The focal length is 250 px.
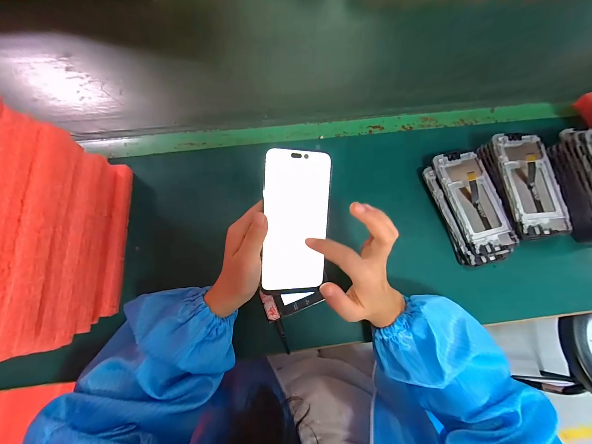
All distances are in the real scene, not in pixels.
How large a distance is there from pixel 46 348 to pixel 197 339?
0.131 meters

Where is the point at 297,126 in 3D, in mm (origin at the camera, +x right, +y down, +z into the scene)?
(3, -161, 420)

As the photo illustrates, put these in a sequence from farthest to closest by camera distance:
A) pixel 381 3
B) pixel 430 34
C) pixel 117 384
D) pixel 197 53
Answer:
pixel 197 53 > pixel 430 34 > pixel 381 3 > pixel 117 384

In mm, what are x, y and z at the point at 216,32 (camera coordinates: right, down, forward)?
(-230, -545, 721)

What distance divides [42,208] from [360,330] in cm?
37.0

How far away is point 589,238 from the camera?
358mm

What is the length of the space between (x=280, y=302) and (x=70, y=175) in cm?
26.6

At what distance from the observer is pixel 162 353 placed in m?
0.251

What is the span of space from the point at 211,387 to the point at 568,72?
137.1cm

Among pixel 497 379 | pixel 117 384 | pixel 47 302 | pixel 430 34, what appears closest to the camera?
pixel 47 302

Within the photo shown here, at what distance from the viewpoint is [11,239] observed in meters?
0.204

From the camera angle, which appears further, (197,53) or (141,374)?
(197,53)

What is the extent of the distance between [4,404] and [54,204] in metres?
0.575

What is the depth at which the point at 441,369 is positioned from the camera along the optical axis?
0.844ft

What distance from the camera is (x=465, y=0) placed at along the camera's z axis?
621 millimetres

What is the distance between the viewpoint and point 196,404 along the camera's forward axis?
269 millimetres

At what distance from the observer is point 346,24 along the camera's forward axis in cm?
67.1

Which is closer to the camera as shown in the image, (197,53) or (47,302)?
(47,302)

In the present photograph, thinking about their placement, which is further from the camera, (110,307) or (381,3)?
(381,3)

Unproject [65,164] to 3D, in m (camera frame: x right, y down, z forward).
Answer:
(-0.233, -0.058, 0.254)

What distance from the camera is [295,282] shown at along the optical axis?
287 millimetres

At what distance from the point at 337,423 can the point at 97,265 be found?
1.270ft

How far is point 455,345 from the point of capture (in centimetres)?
26.9
